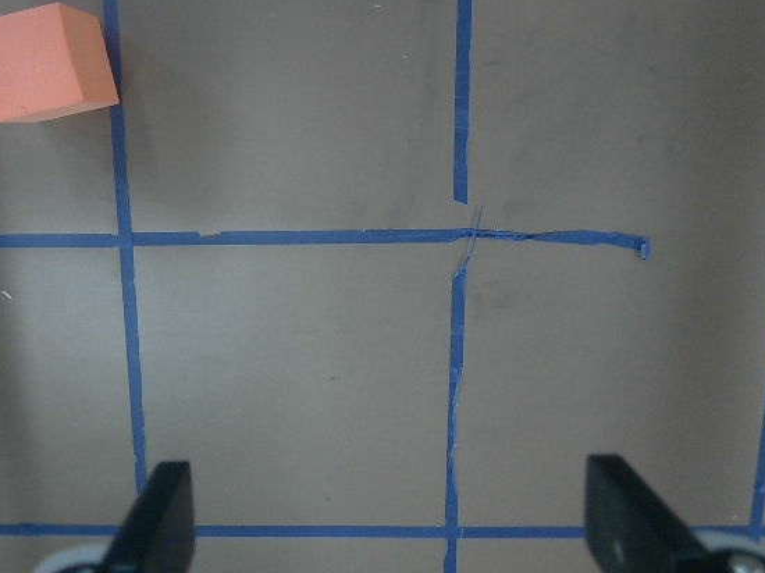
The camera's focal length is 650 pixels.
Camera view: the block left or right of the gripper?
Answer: left
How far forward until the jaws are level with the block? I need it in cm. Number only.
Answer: 24.4
